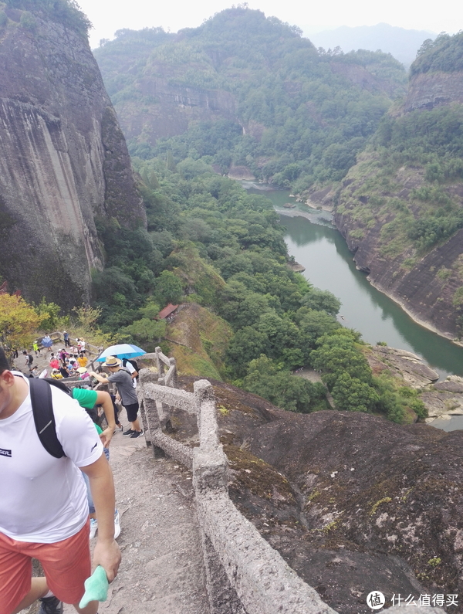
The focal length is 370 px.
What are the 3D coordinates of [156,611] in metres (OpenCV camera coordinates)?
(-0.76, 3.06, 3.69)

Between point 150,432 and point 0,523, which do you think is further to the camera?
point 150,432

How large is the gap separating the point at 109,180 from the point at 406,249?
124ft

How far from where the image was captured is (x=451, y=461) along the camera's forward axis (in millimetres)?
5133

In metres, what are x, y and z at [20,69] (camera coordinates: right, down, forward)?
(-12.86, -14.44, 22.36)

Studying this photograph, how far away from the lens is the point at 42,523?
2.45 metres

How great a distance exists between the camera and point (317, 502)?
5.89 meters

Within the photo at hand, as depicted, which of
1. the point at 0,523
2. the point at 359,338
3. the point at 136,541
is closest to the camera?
the point at 0,523

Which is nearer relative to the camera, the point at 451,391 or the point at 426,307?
the point at 451,391

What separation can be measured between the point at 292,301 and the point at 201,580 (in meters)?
35.0

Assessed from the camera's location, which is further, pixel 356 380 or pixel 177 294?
pixel 177 294

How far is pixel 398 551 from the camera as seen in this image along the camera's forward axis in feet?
13.9

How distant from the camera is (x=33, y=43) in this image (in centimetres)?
2436

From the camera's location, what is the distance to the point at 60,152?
23.3 metres

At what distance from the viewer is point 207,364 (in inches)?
944

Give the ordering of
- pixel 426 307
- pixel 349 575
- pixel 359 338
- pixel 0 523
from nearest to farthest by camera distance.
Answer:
pixel 0 523, pixel 349 575, pixel 359 338, pixel 426 307

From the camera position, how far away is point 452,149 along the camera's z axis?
57.8 m

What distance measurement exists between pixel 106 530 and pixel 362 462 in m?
5.31

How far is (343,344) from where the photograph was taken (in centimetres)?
2797

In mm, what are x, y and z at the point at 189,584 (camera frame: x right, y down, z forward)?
(-453, 2981, 3947)

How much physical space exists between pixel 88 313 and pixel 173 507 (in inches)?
686

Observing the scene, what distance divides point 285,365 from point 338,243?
3873 cm

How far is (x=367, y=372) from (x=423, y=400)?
18.0ft
